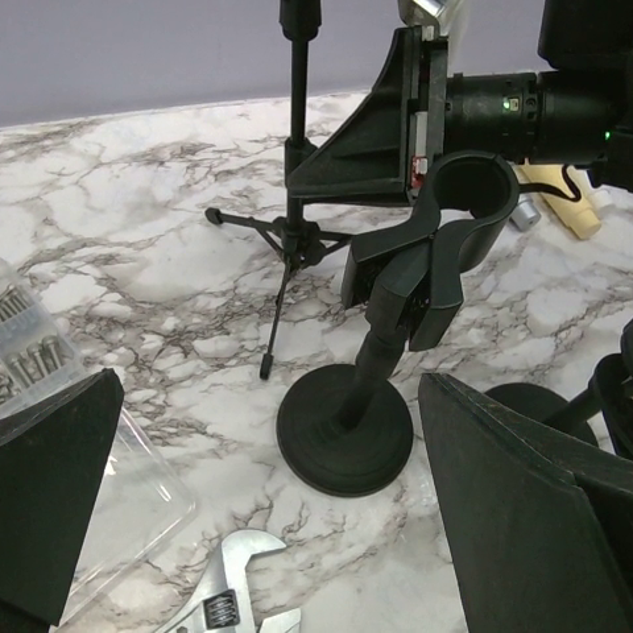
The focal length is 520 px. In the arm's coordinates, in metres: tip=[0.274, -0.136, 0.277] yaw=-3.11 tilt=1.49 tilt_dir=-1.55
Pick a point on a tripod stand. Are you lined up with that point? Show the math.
Tripod stand: at (301, 249)
Going straight down, the gripper lands at: (254, 560)
Gap right in the image ≈ 0.030 m
Gap up in the image ≈ 0.240 m
Image right, in the arm's axes = (cos(yaw), sin(yaw)) = (cos(-3.11), sin(-3.11)) = (-1.000, -0.032)
Image up, in the arm's axes = (-sin(yaw), cos(yaw)) = (0.032, -1.000)
Move = gap right × image right + gap up × image up = 0.030 × (-1.000, -0.032) + 0.240 × (0.032, -1.000) = (-0.022, -0.241) m
New position = tip + move = (0.274, -0.136) + (-0.022, -0.241) = (0.252, -0.377) m
Distance to move = √((-0.022)² + (-0.241)²) = 0.242 m
Lined up (within 0.02 m)? 0.242 ≥ 0.02, so no
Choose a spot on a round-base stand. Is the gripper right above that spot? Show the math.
Round-base stand: at (342, 462)
Going straight down, the gripper lands at: (254, 560)
Gap right in the image ≈ 0.063 m
Gap up in the image ≈ 0.068 m
Image right, in the arm's axes = (cos(yaw), sin(yaw)) = (cos(-3.11), sin(-3.11)) = (-1.000, -0.032)
Image up, in the arm's axes = (-sin(yaw), cos(yaw)) = (0.032, -1.000)
Move = gap right × image right + gap up × image up = 0.063 × (-1.000, -0.032) + 0.068 × (0.032, -1.000) = (-0.061, -0.070) m
New position = tip + move = (0.274, -0.136) + (-0.061, -0.070) = (0.213, -0.206) m
Distance to move = √((-0.061)² + (-0.070)²) = 0.093 m
Lined up (within 0.02 m)? 0.093 ≥ 0.02, so no
